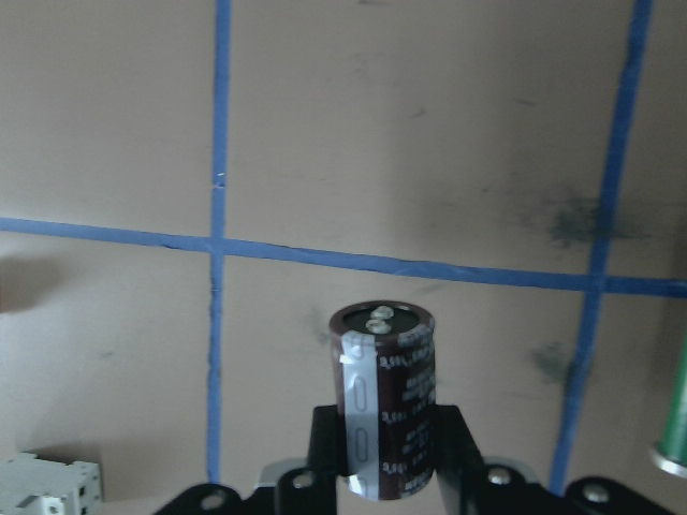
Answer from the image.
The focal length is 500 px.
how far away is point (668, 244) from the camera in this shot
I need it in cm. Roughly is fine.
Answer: The camera sees point (668, 244) at a depth of 29 cm.
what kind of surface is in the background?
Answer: a flat tan surface with blue lines in a grid
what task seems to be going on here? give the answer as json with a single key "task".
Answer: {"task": "holding a dark capacitor in the gripper, probably to pick it up or place it"}
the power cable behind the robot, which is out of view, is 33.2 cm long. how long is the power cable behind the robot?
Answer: the power cable is 33.2 cm long.
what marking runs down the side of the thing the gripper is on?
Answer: it has a pale vertical stripe with rounded oblong outlines in it.
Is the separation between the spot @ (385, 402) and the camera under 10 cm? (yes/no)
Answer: No
